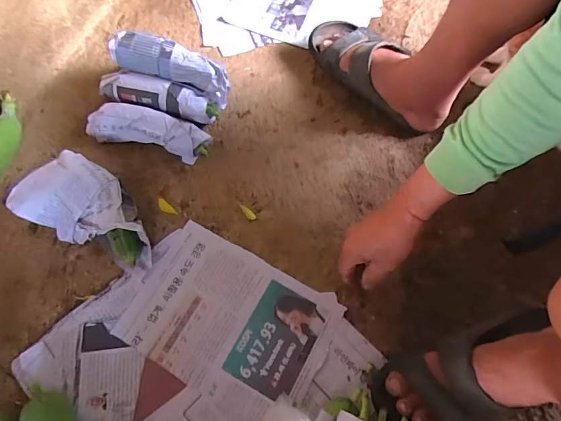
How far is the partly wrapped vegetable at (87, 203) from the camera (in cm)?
55.5
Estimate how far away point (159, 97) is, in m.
0.600
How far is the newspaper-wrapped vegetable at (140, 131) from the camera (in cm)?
61.2
